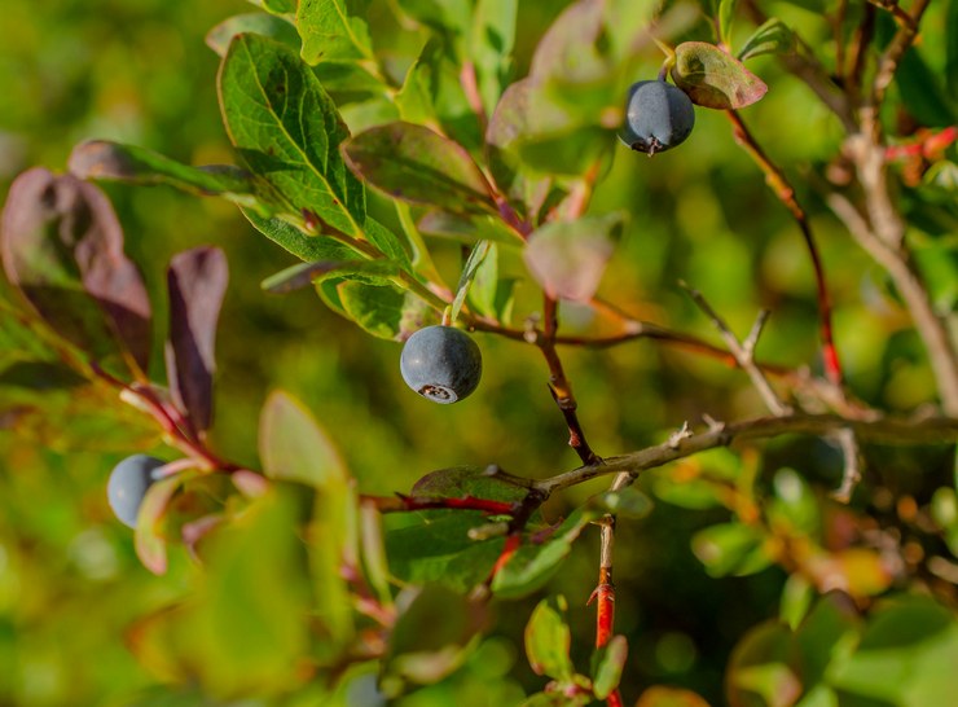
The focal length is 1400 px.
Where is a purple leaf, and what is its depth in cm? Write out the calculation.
Position in the image: (194, 328)
Edges: (196, 427), (198, 247)
Apparent size = sqrt((198 - 196)^2 + (427 - 247)^2) = 180 px
True size: about 1.9 cm
Depth = focal length * true size / apparent size = 1400 * 1.9 / 180 = 14.8 cm
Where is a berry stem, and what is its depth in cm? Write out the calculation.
Position in the image: (808, 235)
Edges: (733, 110), (842, 382)
Apparent size = sqrt((842 - 733)^2 + (382 - 110)^2) = 293 px
True size: about 3.2 cm
Depth = focal length * true size / apparent size = 1400 * 3.2 / 293 = 15.3 cm
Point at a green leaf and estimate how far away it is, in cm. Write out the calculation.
Position in the image: (289, 131)
Edges: (234, 40), (354, 237)
Apparent size = sqrt((354 - 234)^2 + (237 - 40)^2) = 231 px
True size: about 2.1 cm
Depth = focal length * true size / apparent size = 1400 * 2.1 / 231 = 12.7 cm
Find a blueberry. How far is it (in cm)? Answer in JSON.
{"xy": [442, 364], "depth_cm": 12.9}
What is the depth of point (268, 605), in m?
0.101
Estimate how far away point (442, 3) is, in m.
0.146
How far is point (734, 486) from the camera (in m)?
0.194
